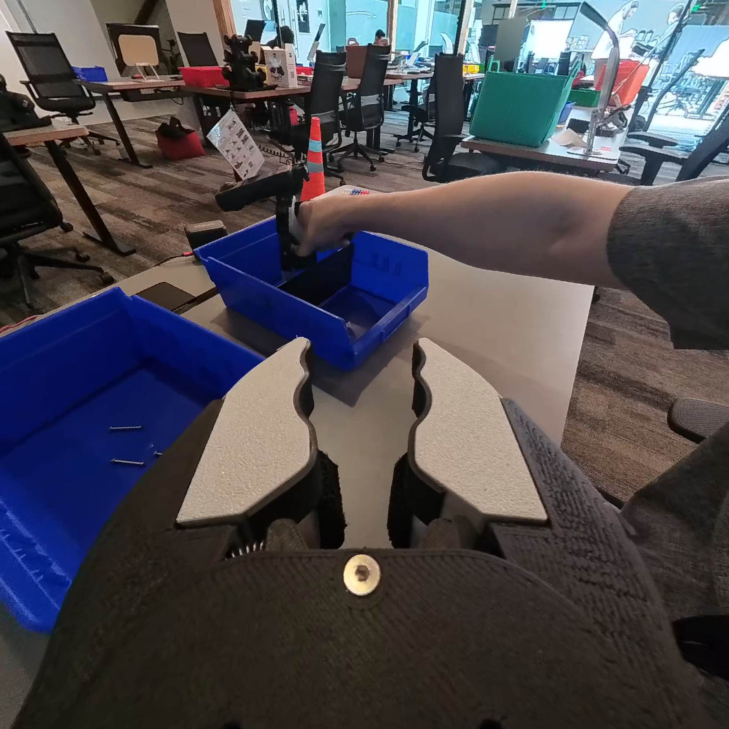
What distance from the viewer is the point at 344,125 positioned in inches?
135.73

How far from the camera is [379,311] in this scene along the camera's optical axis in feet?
1.724

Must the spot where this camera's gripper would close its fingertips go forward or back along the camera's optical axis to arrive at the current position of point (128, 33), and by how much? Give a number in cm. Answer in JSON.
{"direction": "forward", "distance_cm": 281.3}

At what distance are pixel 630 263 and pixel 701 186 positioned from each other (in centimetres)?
6.3

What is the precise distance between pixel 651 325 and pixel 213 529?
7.597ft

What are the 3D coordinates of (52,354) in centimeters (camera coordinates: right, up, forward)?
(-34.9, 1.2, 34.3)

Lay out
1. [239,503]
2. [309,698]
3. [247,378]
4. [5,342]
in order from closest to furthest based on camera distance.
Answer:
[309,698] → [239,503] → [247,378] → [5,342]

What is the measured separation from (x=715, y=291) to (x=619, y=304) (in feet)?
6.714

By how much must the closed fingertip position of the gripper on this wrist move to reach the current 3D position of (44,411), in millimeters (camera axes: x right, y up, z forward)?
(-369, -64, 210)

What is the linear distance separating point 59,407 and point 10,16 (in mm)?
7293

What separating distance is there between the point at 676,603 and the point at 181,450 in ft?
1.179

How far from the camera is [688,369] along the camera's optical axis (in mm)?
1461

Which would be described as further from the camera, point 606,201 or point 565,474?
point 606,201

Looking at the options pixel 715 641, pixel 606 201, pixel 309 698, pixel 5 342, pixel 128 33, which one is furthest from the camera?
pixel 128 33

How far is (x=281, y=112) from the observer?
296.5 cm

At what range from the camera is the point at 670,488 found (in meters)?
0.288

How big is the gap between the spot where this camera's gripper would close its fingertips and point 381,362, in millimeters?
301

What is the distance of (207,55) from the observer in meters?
4.218

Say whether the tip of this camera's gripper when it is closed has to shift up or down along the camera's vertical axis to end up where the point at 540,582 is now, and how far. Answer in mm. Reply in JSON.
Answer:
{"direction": "down", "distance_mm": 44}

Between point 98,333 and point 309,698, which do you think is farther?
point 98,333

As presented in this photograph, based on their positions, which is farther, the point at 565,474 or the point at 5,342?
the point at 5,342

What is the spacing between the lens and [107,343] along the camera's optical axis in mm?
384

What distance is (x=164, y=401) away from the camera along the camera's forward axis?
382mm

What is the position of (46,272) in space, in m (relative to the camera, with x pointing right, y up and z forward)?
(-1.967, 0.572, 1.891)

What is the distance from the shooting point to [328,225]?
1.385 ft

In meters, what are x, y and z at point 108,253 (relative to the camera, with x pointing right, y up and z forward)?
(-1.760, 0.763, 2.102)

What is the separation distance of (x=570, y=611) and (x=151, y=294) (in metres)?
0.671
